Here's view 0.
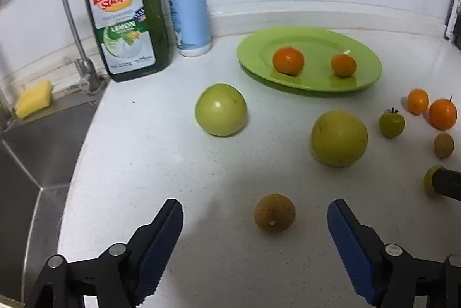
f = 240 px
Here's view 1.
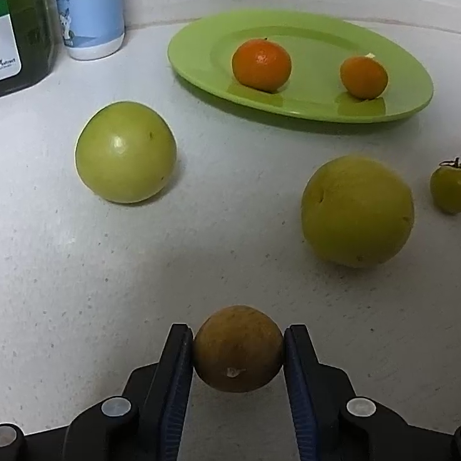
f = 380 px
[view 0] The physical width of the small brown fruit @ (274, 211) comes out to 2.9 centimetres.
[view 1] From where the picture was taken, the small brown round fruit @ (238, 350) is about 10.6 centimetres away.
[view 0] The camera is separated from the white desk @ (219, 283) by 13.9 centimetres.
